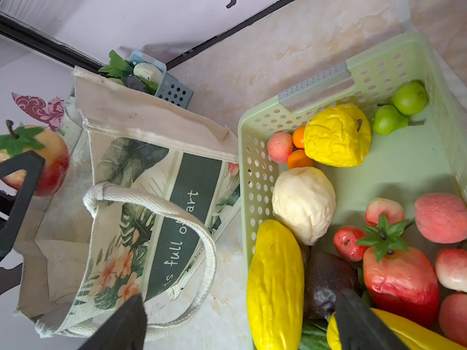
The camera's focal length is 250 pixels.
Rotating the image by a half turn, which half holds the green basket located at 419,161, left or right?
left
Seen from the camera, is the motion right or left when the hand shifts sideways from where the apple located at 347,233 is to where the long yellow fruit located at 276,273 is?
left
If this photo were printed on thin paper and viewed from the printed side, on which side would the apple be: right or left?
right
